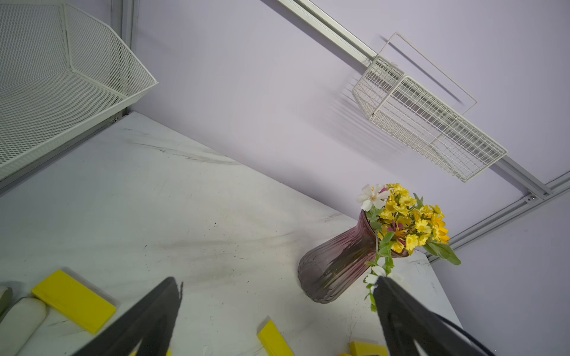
What's the approach distance from the fingertips to the yellow block at column 60, row 291? A rough figure will do. Spell it out.
Ten centimetres.
How far does the yellow block at column 60, row 291 sit to either side of the jaws? A rough figure will do. Spell it out.
Left by twenty-eight centimetres.
In the eye-in-hand camera, how far vertically is the yellow block at column 60, row 291 from the gripper's approach line? A rough figure will do. Spell it out.
Down by fifteen centimetres.
